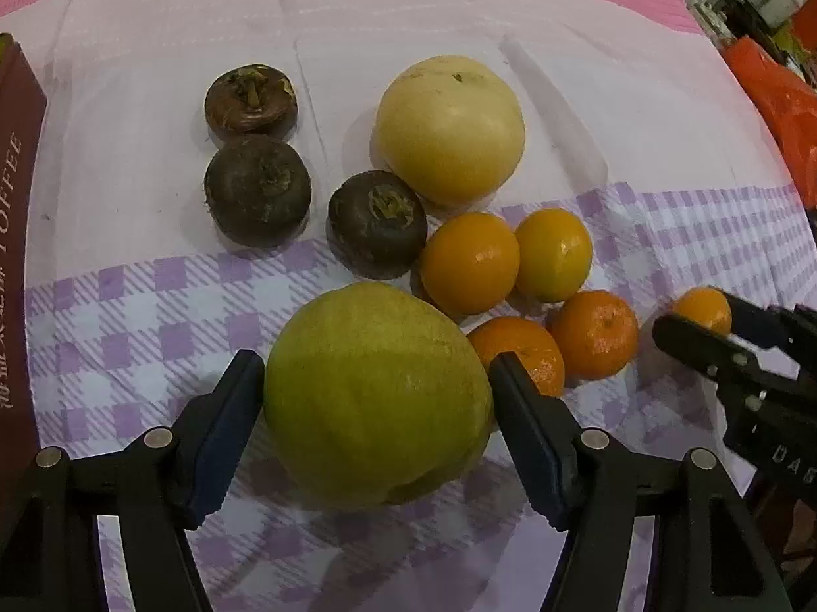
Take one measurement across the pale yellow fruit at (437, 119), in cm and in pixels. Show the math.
Real size ≈ 6.1 cm
Edge pixels: (391, 81), (509, 178)
Size in pixels = √((509 - 391)² + (178 - 81)²) = 153 px
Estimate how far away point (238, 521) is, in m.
0.109
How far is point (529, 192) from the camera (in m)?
0.187
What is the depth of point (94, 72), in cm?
16.6
